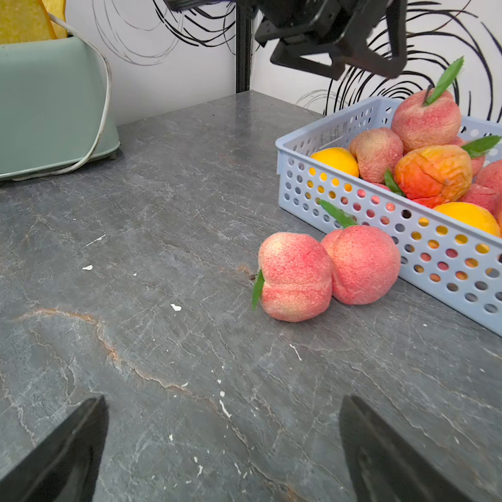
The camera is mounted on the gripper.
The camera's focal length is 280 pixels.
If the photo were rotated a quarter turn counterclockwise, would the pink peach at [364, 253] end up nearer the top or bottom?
Top.

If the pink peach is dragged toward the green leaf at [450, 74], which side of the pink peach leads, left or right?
Right.

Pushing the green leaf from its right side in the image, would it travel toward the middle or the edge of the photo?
The middle.

